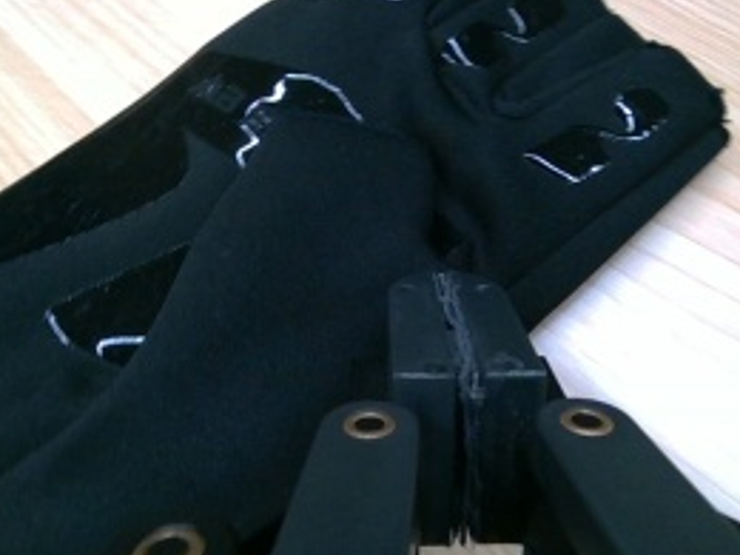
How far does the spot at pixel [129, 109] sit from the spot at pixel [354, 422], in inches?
around 4.2 in
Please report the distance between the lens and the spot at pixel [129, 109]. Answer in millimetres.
around 142 mm
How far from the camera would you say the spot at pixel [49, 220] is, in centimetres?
around 11.9 cm
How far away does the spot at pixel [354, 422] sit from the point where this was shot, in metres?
around 0.066 m
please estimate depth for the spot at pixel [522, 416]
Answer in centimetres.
around 7.0 cm
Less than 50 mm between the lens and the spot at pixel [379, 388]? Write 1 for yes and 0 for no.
0
